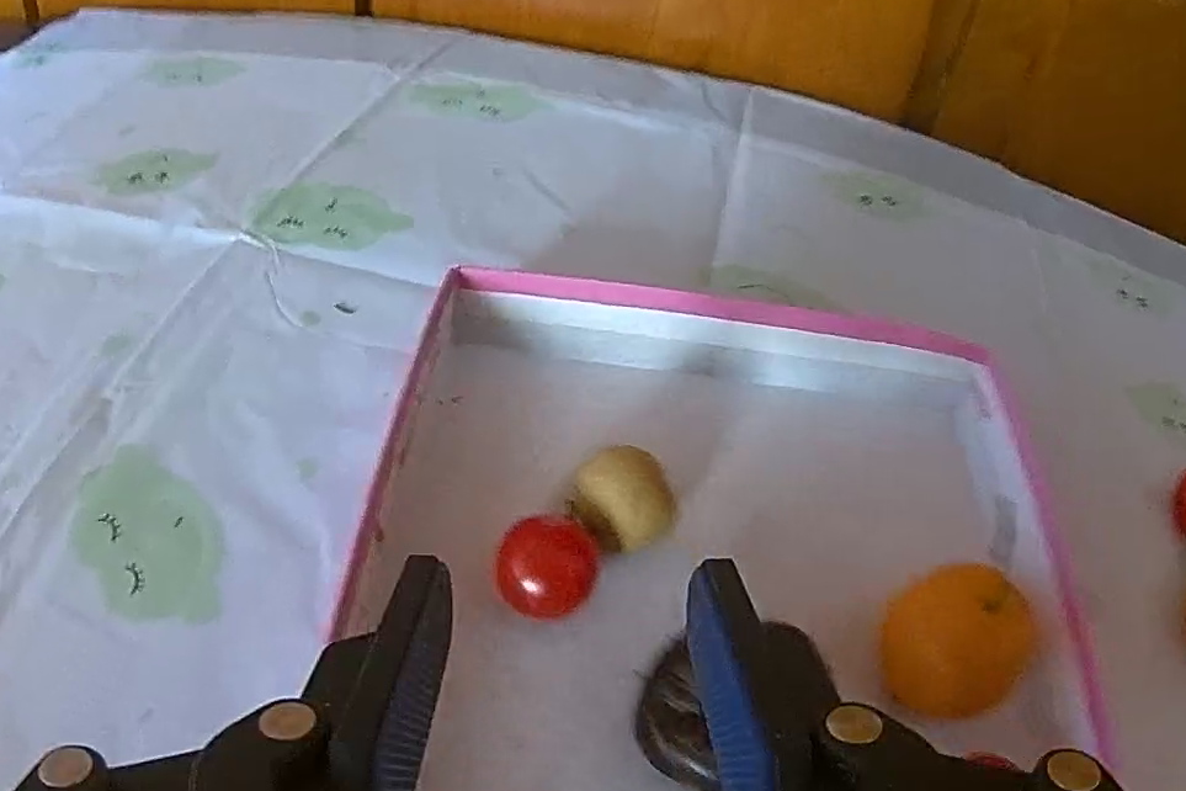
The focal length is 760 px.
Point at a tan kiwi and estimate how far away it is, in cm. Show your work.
Position in the image: (628, 497)
Opposite edges: (588, 458), (658, 539)
Size in pixels = √((658 - 588)² + (539 - 458)²) = 107 px
Actual size ≈ 2.7 cm
Depth = focal length · actual size / size in pixels = 760 · 2.7 / 107 = 19.2 cm
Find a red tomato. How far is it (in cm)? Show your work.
Position in the image: (548, 567)
Opposite edges: (529, 618), (563, 515)
Size in pixels = √((563 - 529)² + (618 - 515)²) = 108 px
Actual size ≈ 2.6 cm
Depth = focal length · actual size / size in pixels = 760 · 2.6 / 108 = 18.3 cm
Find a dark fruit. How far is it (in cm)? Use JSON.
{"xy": [671, 721], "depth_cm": 14.8}
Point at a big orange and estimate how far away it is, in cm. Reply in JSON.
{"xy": [955, 641], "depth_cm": 15.6}
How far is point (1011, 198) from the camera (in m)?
0.38
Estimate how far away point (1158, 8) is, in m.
0.32
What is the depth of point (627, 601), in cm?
19.0
